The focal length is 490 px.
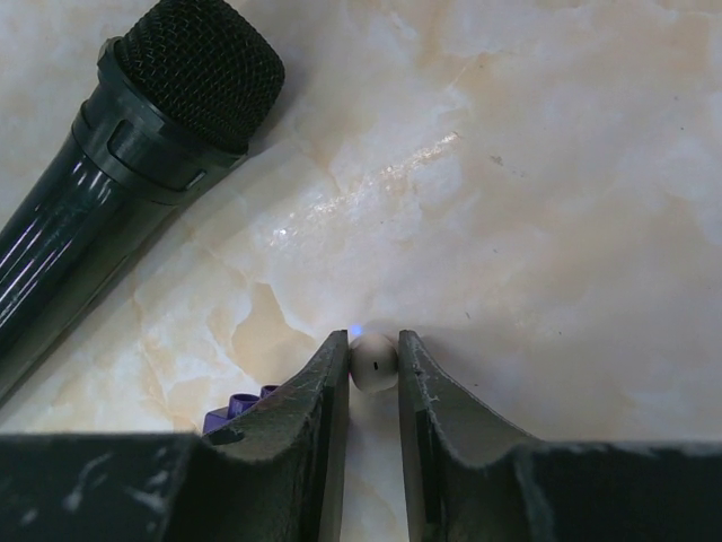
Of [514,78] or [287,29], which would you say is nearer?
[514,78]

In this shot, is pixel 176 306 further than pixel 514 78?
Yes

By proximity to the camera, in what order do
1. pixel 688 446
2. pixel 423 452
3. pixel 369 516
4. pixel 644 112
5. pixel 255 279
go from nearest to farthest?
pixel 688 446
pixel 423 452
pixel 644 112
pixel 369 516
pixel 255 279

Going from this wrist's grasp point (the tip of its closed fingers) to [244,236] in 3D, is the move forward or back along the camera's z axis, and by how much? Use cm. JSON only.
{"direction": "forward", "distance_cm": 2.9}

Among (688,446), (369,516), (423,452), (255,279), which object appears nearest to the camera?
(688,446)

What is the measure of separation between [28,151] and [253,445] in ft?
0.72

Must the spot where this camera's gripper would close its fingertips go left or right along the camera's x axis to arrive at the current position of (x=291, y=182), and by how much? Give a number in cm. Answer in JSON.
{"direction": "left", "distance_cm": 2.8}

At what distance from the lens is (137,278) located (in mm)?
196

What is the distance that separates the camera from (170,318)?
7.44 inches

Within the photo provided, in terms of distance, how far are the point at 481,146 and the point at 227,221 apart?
9.4 centimetres

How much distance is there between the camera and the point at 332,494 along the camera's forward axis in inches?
4.16

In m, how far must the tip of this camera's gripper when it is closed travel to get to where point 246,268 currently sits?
0.06

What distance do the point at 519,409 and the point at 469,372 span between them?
0.69 inches

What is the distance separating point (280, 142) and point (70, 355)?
12.7 cm

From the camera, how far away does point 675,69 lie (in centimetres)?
12.7

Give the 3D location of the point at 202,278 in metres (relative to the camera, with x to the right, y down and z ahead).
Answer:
(-0.058, 0.003, 0.184)

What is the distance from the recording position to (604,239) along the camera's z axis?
0.13 metres

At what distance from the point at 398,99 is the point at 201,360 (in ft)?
0.38

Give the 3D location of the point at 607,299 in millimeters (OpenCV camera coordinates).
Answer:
(68, 8, 130)

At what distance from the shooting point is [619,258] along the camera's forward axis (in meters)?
0.13

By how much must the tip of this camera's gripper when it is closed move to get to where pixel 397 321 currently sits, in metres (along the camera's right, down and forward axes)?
(0.007, -0.006, 0.005)

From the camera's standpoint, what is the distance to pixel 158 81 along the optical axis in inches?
5.44

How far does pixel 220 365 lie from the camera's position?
179 mm

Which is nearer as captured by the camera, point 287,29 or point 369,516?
point 369,516

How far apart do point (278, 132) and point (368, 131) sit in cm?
3.5

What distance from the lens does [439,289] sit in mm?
149

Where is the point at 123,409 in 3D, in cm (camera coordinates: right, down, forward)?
(-9.3, 5.4, 19.6)
